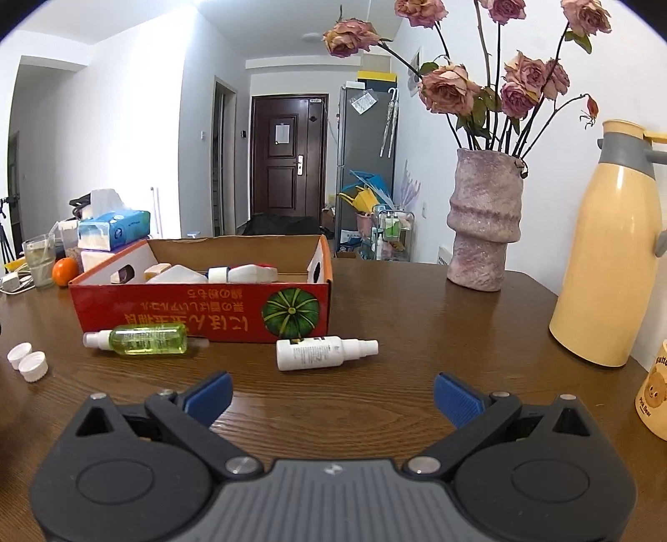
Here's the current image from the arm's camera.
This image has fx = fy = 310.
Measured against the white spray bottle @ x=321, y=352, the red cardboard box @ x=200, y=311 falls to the left in the image.
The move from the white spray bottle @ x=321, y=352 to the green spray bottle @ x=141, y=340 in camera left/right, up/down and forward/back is 7.4 inches left, 0.3 inches up and 0.2 inches back.
